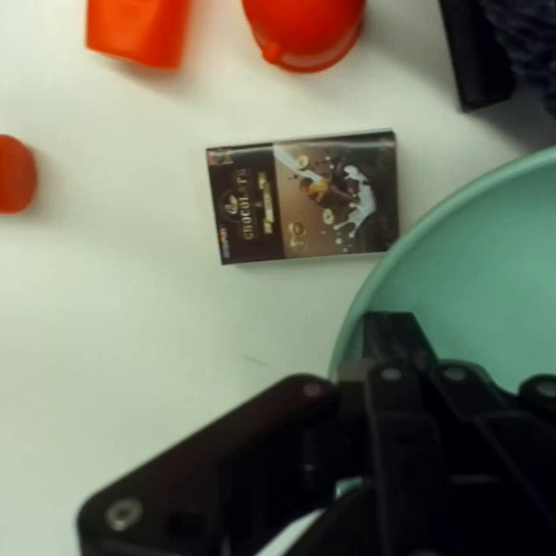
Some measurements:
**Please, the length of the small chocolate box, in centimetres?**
7.4 cm

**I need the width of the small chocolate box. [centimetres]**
4.7 cm

